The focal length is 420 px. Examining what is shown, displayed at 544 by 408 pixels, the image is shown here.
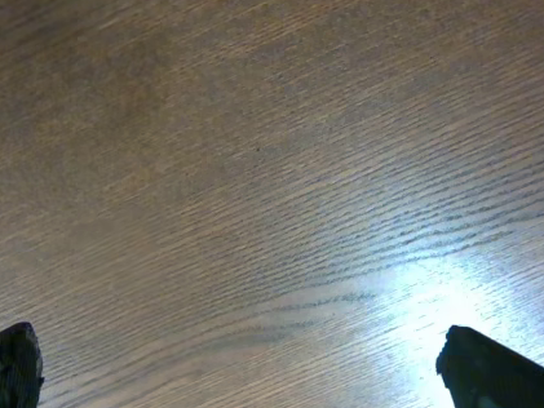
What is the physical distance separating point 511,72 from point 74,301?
23.4 cm

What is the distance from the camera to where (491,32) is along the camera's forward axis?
197 millimetres

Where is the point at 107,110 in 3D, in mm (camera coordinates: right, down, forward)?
(-73, -42, 180)

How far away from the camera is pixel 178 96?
7.21 inches

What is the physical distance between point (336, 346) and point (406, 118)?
0.393ft

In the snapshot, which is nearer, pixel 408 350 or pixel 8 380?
pixel 8 380

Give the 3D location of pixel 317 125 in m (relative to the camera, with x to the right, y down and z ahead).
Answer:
(0.020, -0.036, 0.195)

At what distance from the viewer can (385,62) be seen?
7.59 inches

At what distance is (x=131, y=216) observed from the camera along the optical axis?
192 millimetres

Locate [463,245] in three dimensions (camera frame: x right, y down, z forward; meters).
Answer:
(0.096, 0.021, 0.219)

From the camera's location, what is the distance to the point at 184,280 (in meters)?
0.203

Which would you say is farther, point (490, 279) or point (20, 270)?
point (490, 279)

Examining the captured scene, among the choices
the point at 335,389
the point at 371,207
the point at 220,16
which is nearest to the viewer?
the point at 220,16

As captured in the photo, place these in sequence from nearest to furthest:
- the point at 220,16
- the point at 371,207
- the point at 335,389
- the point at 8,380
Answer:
1. the point at 8,380
2. the point at 220,16
3. the point at 371,207
4. the point at 335,389

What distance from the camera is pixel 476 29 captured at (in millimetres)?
195

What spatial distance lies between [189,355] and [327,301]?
0.075m

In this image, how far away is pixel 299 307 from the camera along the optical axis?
214 mm

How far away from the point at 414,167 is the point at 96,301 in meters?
0.167

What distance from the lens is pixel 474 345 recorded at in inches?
3.43

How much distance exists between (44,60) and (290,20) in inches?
4.26

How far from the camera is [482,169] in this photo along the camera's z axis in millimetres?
211

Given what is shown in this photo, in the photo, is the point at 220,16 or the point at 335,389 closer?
the point at 220,16

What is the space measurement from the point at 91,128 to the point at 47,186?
0.034 metres
